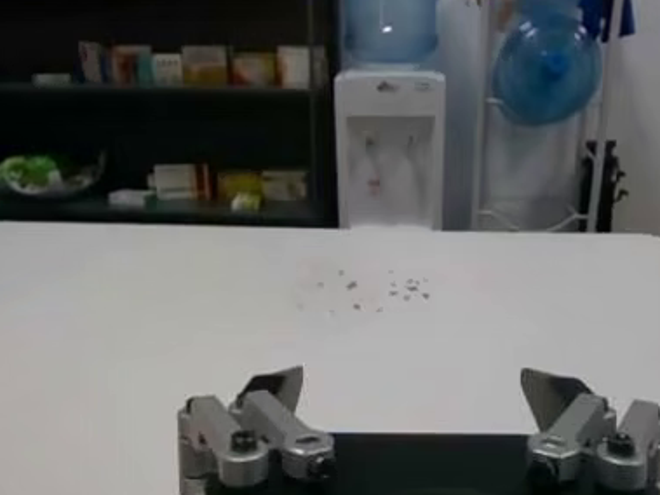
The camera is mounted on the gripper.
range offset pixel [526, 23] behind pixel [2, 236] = 0.79 meters.
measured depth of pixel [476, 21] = 1.72 meters.
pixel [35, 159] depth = 1.95 meters.
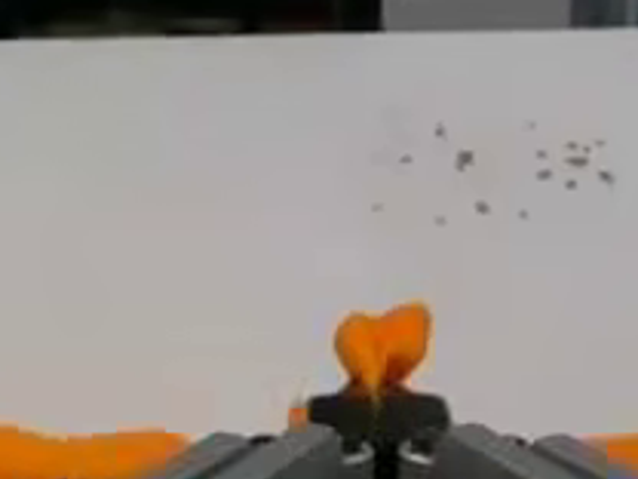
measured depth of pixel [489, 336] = 0.40 meters.
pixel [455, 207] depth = 0.47 meters.
